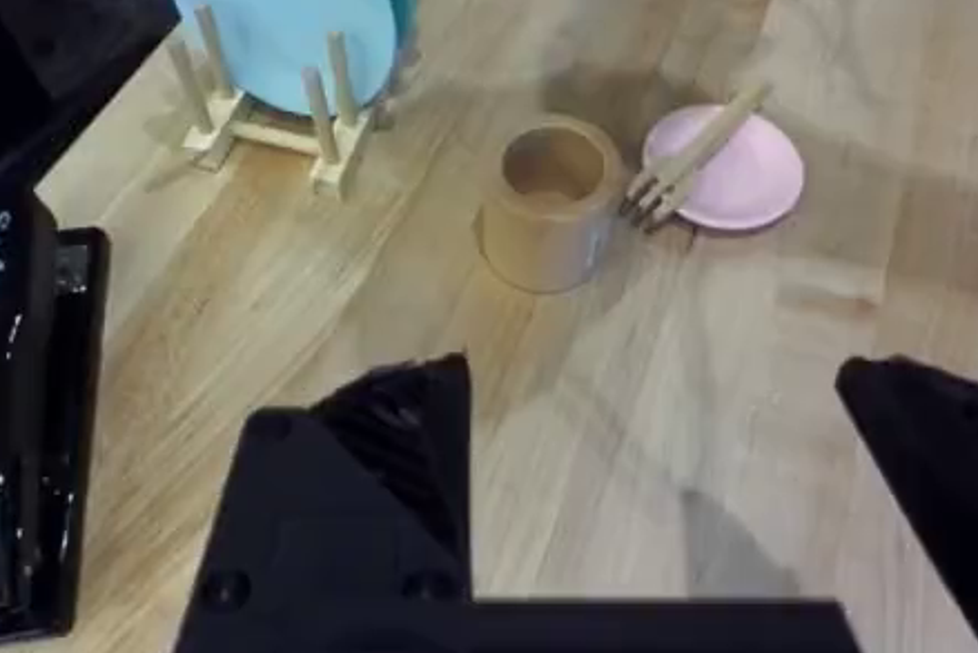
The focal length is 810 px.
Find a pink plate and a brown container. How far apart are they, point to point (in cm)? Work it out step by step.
Pink plate: at (754, 174), depth ≈ 40.9 cm
Brown container: at (546, 219), depth ≈ 33.3 cm
Gap in the image plane ≈ 11.6 cm
Depth gap = 40.9 - 33.3 = 7.6 cm
Distance = sqrt(gap in the image plane^2 + depth gap^2) = sqrt(11.6^2 + 7.6^2) = 13.9 cm
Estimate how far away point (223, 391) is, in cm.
35.4
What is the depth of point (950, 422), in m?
0.14
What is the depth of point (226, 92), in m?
0.41
